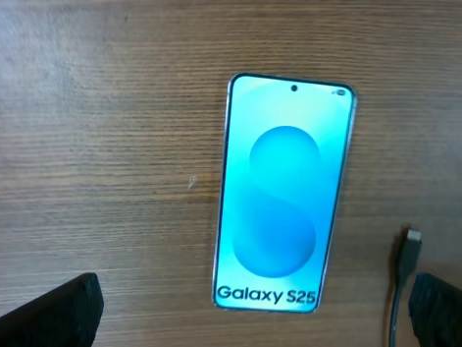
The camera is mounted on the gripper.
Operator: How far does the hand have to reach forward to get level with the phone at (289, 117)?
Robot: 0.108 m more.
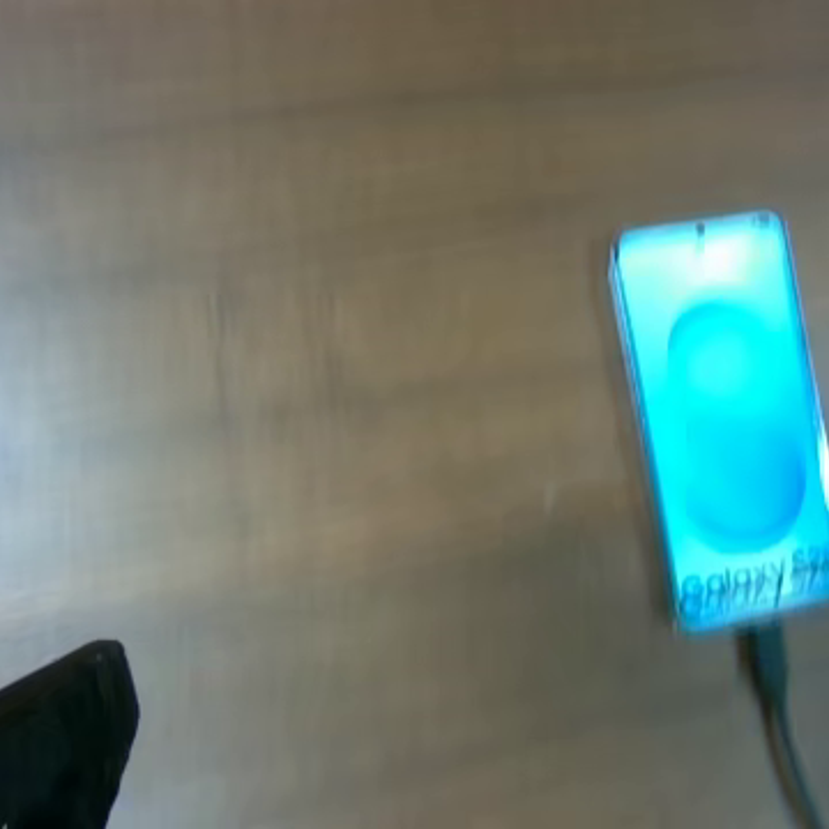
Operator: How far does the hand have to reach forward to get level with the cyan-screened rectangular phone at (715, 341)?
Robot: 0.191 m more.
